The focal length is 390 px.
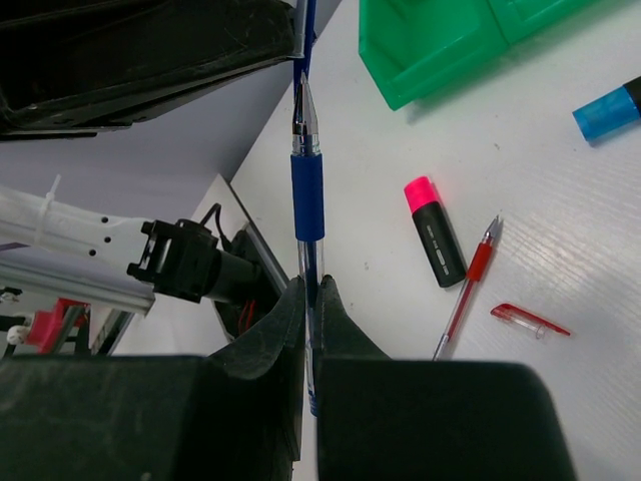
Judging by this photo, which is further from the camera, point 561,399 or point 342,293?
point 342,293

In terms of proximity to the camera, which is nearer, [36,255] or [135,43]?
[135,43]

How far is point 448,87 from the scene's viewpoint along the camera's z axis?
1.288ft

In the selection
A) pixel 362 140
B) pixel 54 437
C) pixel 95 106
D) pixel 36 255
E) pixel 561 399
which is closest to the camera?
pixel 54 437

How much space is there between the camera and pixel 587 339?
0.236m

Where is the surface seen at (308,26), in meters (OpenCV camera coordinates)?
(-0.006, -0.061, 0.113)

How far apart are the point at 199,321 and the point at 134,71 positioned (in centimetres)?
55.0

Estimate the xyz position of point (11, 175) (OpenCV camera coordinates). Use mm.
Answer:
(-482, -94, 590)

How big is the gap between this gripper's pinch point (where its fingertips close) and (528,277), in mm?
192

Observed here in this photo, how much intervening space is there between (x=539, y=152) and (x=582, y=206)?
0.058m

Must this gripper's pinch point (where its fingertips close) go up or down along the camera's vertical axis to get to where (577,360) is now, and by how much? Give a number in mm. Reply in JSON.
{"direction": "down", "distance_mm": 55}

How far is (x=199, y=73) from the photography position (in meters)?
0.108

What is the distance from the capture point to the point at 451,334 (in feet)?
0.985

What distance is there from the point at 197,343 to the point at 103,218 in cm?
25.4

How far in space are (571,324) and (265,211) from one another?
423mm

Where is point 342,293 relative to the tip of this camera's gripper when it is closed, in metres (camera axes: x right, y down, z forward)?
(0.019, 0.038, 0.255)

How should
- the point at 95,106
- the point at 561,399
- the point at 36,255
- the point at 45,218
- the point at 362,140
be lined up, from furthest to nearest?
the point at 36,255
the point at 362,140
the point at 45,218
the point at 561,399
the point at 95,106

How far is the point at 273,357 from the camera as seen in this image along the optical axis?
0.250 feet

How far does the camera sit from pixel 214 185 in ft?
2.407

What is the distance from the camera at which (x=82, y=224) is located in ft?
1.302

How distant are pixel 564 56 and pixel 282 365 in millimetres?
352

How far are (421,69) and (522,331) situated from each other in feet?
0.815

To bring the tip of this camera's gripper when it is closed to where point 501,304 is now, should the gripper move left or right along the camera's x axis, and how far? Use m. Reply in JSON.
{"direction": "right", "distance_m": 0.128}

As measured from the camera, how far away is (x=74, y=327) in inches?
52.53

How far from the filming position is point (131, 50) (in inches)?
4.29

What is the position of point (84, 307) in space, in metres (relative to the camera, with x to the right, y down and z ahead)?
(-0.783, 0.222, 1.246)

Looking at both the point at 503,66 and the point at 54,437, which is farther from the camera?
the point at 503,66
